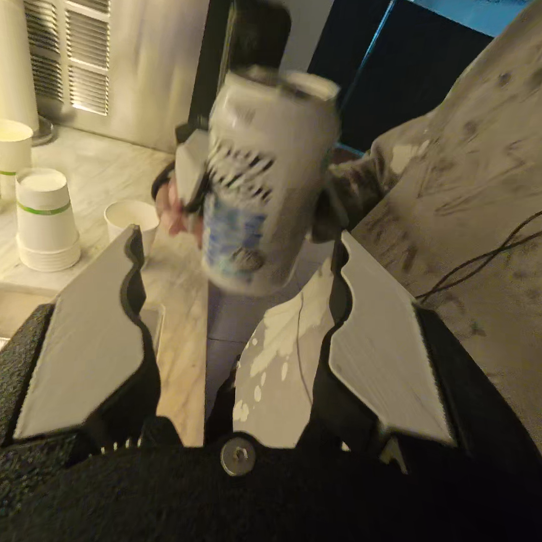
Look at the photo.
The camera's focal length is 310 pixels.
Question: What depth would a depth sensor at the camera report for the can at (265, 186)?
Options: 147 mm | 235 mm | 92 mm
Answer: 147 mm

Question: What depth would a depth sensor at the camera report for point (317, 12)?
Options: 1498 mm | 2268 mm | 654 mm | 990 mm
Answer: 1498 mm

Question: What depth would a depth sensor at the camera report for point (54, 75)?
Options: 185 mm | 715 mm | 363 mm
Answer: 715 mm

